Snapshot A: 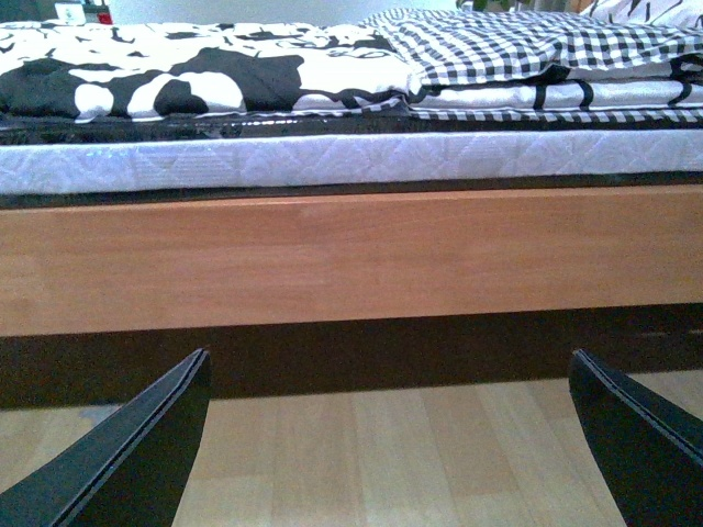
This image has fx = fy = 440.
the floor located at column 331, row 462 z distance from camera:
669 millimeters
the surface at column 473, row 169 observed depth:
488 millimeters
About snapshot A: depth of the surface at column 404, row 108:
479 millimeters
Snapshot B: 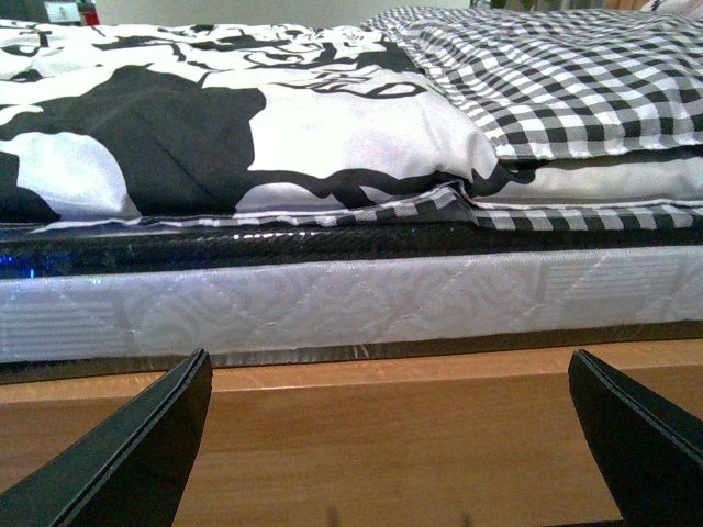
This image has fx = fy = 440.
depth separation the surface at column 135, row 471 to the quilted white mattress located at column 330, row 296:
187 millimeters
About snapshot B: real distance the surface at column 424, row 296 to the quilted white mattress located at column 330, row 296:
57 millimeters
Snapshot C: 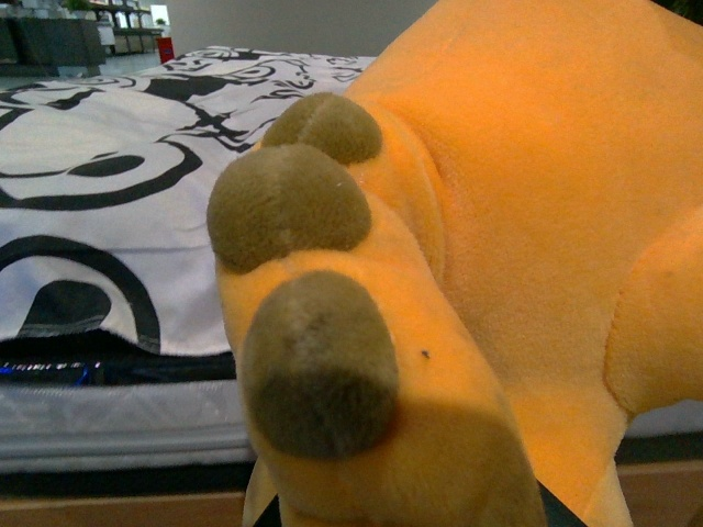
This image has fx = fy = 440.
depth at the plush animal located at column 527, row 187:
94 millimeters
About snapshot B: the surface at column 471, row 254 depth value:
256 millimeters
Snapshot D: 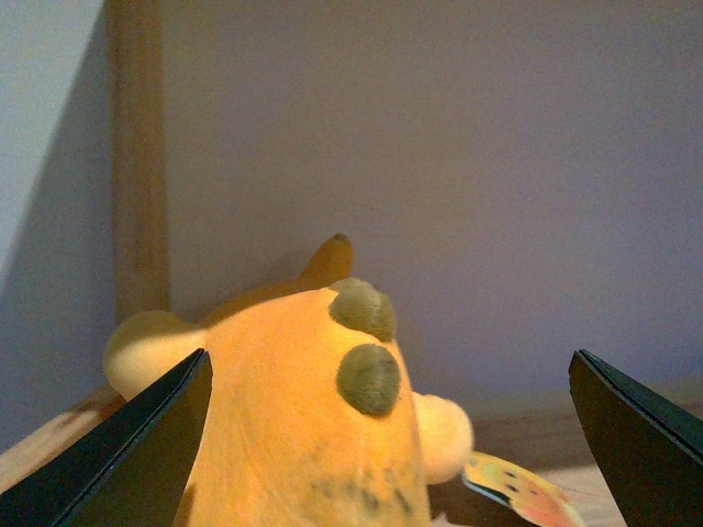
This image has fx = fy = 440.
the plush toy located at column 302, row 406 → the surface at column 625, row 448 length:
89 millimeters
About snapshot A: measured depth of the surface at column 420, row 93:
483 millimeters
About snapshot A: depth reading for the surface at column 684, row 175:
518 millimeters
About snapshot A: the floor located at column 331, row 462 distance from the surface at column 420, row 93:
538 millimeters
